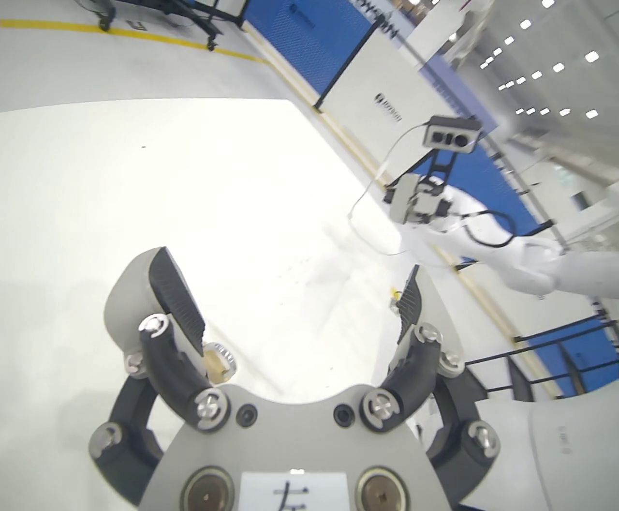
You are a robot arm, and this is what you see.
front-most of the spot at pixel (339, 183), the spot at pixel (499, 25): spot at pixel (339, 183)
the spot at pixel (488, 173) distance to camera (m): 2.25
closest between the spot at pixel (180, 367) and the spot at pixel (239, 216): spot at pixel (180, 367)
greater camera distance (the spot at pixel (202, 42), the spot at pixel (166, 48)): spot at pixel (202, 42)
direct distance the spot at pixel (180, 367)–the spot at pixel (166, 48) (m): 2.48
